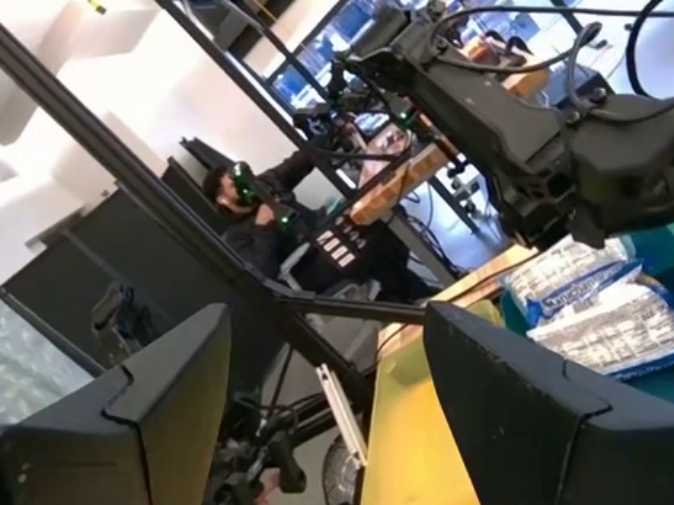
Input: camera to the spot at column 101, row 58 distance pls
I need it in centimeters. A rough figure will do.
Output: Estimated at 383 cm.
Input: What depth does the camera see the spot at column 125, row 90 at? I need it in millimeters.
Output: Close to 3950 mm.
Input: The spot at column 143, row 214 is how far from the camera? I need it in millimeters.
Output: The spot at column 143, row 214 sits about 3236 mm away.
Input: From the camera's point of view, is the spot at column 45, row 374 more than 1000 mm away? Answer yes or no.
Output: yes
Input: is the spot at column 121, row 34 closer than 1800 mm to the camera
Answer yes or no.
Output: no
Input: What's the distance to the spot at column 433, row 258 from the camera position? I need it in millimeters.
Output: I'd estimate 1826 mm.
